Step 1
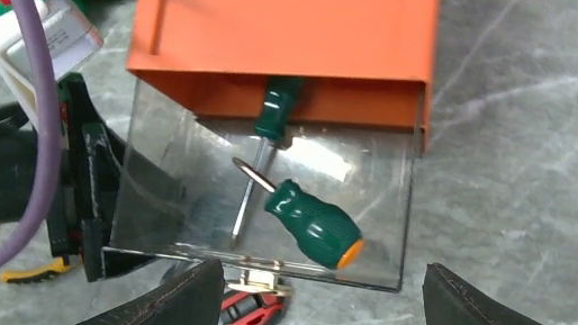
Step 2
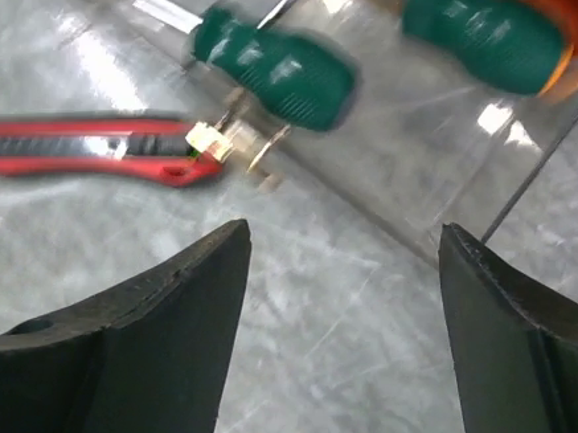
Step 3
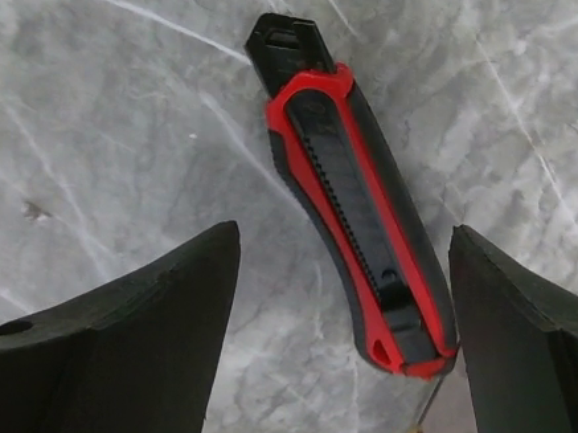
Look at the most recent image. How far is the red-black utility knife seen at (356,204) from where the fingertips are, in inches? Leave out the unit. 0.6
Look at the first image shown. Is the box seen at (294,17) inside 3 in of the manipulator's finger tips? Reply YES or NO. NO
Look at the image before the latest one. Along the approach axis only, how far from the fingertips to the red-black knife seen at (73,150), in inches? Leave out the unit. 3.9
